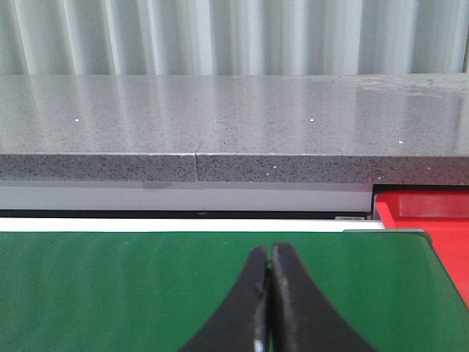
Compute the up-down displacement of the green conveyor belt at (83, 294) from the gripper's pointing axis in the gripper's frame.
5.2 inches down
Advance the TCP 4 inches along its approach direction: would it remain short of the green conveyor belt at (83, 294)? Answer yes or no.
Yes
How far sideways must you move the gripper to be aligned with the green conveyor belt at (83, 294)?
5.6 inches to the left
